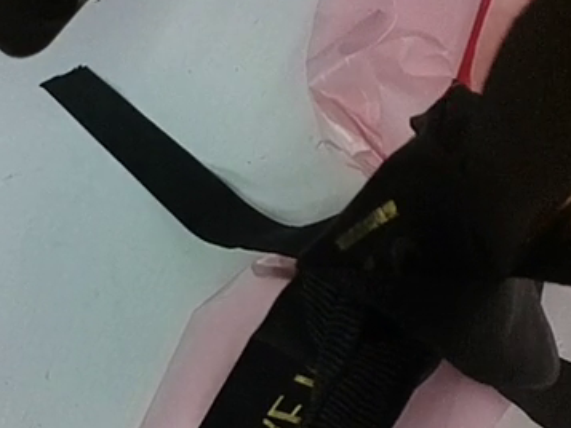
the spot at pixel x=5, y=409 camera distance (millimetres) = 234
nearer item, the spot at pixel x=149, y=181 vs the spot at pixel x=146, y=417 = spot at pixel x=146, y=417
deeper of the spot at pixel x=125, y=190 and the spot at pixel x=40, y=96 = spot at pixel x=40, y=96
